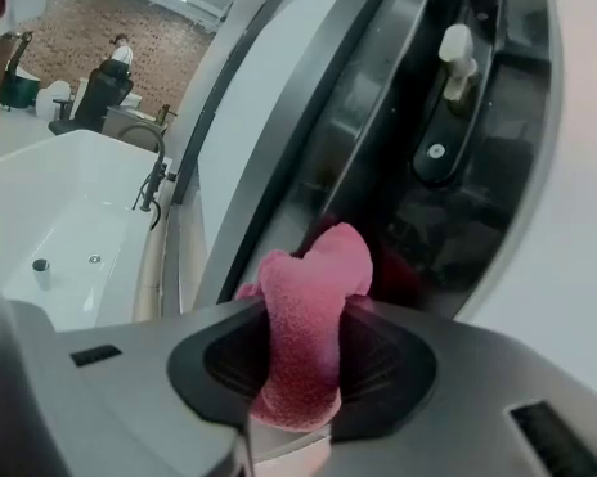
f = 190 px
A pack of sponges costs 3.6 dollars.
### How far does the camera sit from the surface at (133, 133), in inches? Return JSON.
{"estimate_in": 44.0}

### From the camera's point of view, is the pink cloth at (312, 324) or the surface at (211, 184) farther away? Return JSON.
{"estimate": "surface at (211, 184)"}

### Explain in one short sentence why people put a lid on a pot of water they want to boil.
A lid keeps the heat in, so the water boils sooner.

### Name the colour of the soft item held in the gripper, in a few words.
Pinkish red

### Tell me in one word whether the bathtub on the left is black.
White

### Which one is deeper in the image, the surface at (286, 120) or the surface at (205, 202)? Return JSON.
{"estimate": "surface at (205, 202)"}

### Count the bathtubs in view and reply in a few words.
One bathtub

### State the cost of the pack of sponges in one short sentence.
The pack of sponges costs 3.6 dollars.

### Give me the direct distance from the surface at (299, 265) to the pink cloth at (312, 324). (Unit: inches) Return JSON.
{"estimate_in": 1.1}

